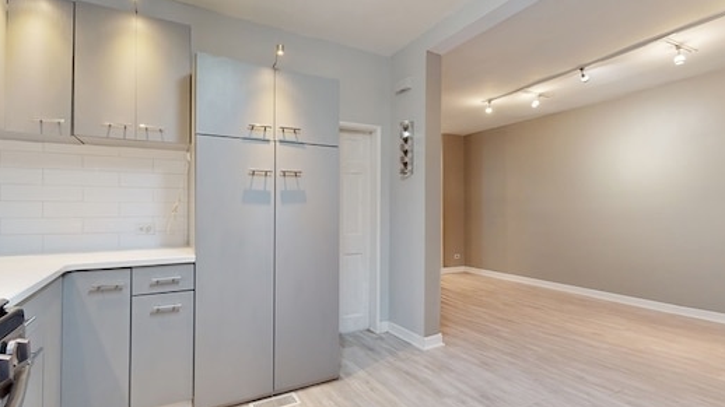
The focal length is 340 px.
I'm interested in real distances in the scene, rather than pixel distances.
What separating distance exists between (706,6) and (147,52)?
4059 mm

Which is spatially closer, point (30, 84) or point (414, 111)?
point (30, 84)

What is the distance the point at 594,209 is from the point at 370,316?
3.86 metres

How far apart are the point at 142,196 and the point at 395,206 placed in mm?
2191

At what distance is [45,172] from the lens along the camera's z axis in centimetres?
200

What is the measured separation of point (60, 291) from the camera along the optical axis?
5.13 feet

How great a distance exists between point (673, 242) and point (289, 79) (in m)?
4.99

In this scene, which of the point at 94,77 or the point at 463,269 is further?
the point at 463,269

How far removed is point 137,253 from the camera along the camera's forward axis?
1986 mm

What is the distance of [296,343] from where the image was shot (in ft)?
7.37

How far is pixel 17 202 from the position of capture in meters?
1.92

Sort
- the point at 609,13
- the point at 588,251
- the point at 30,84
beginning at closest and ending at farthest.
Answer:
1. the point at 30,84
2. the point at 609,13
3. the point at 588,251

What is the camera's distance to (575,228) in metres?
5.53

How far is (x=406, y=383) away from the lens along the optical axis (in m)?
2.46

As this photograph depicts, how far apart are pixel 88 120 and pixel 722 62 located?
5.89m

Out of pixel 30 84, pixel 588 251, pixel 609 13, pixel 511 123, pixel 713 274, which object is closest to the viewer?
pixel 30 84

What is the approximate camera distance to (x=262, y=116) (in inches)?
85.3

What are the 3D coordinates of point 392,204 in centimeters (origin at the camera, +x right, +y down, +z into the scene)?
(28, 2, 347)

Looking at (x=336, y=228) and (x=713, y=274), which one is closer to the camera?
(x=336, y=228)

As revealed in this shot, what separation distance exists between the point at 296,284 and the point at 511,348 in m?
2.15

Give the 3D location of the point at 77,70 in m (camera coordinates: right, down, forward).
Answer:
(-1.64, -0.76, 1.86)

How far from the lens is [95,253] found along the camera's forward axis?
1.96 metres

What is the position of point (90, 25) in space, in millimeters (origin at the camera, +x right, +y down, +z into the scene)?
(-1591, -1033, 1901)
